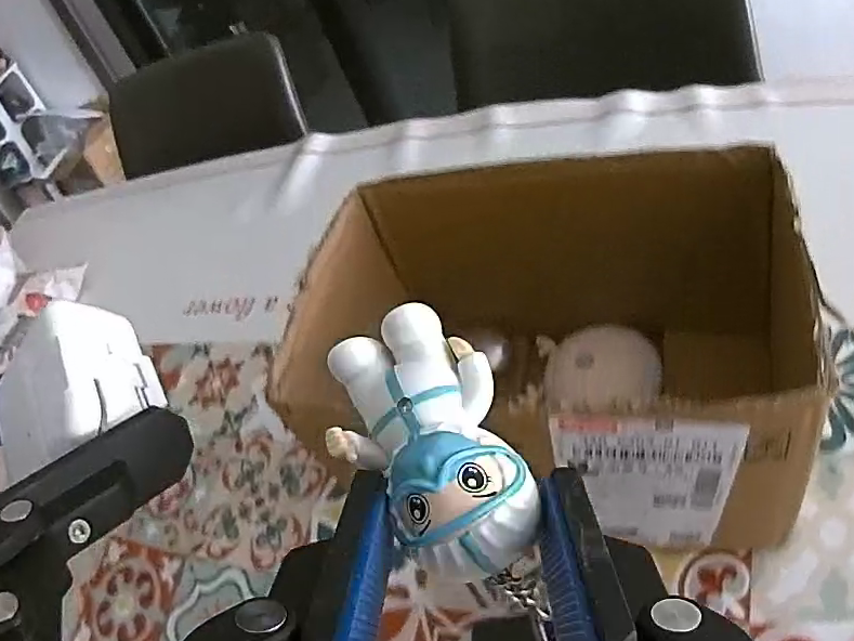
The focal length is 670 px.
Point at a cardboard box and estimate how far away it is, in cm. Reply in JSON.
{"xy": [685, 247], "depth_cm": 35.4}
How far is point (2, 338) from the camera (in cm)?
61.4
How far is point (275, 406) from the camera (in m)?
0.286
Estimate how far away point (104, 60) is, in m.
1.728
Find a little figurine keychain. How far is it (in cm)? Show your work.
Location: (463, 496)
Endpoints: (402, 548), (522, 458)
Apparent size = √((522 − 402)² + (548 − 458)²) = 150 px
True size ≈ 2.6 cm
Depth = focal length × true size / apparent size = 670 × 2.6 / 150 = 11.6 cm
